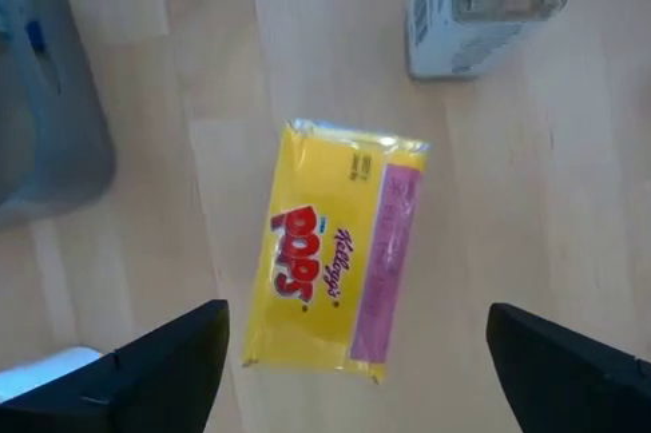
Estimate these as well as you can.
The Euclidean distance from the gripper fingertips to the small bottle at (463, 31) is 13.1cm.
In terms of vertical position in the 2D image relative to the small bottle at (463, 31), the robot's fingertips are further down.
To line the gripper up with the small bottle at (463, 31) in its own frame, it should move 4.8cm to the right and 7.7cm up.
